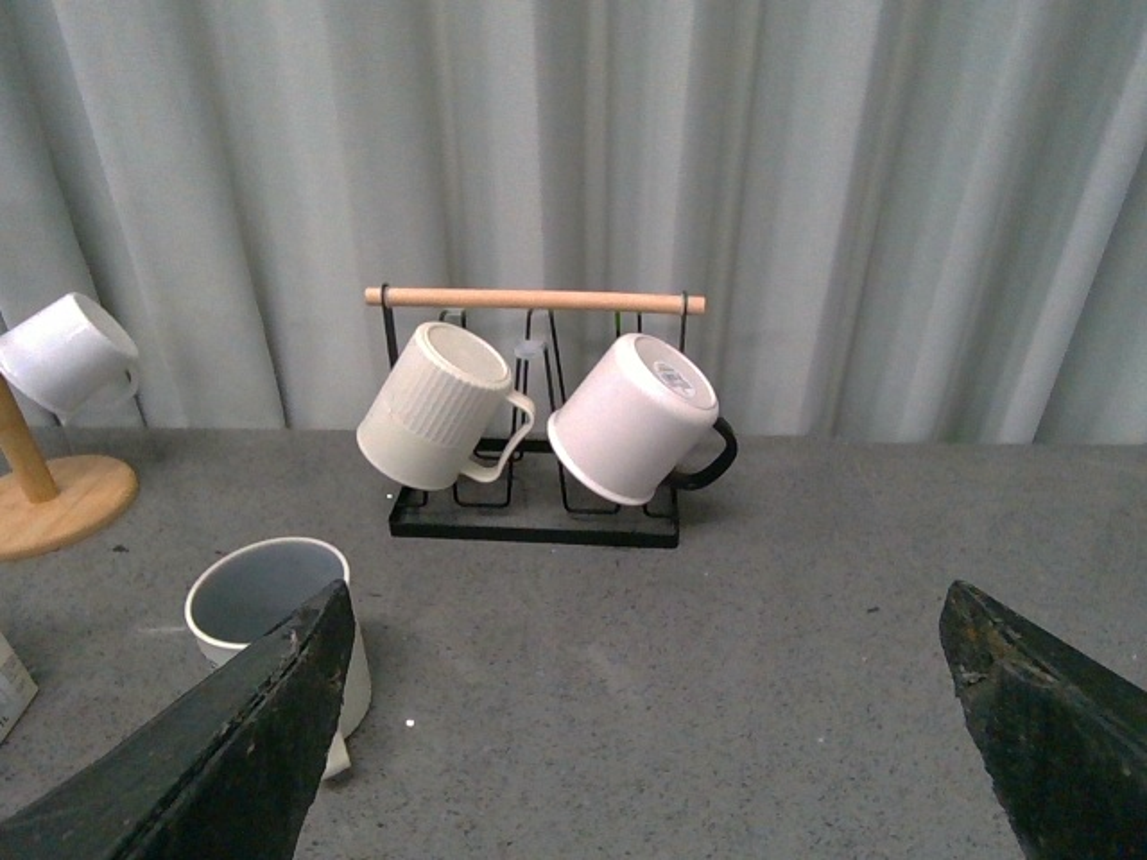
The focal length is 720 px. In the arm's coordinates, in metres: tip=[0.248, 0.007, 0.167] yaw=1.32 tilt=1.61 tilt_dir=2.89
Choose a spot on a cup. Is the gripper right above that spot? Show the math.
Cup: pixel (269, 599)
Going straight down, the gripper lands: below the picture
Offset right in the picture ≈ -0.194 m
Offset up in the picture ≈ 0.244 m
Picture right, in the arm's axes = (cos(yaw), sin(yaw)) = (cos(1.32), sin(1.32)) = (0.248, 0.969)
Picture up, in the arm's axes = (-sin(yaw), cos(yaw)) = (-0.969, 0.248)
Move = offset right · picture right + offset up · picture up = -0.194 · (0.248, 0.969) + 0.244 · (-0.969, 0.248) = (-0.285, -0.127) m
Target = tip + move = (0.248, 0.007) + (-0.285, -0.127) = (-0.037, -0.120) m
Length of the move = √((-0.285)² + (-0.127)²) = 0.312 m
Lined up (within 0.02 m)? 0.312 ≥ 0.02, so no
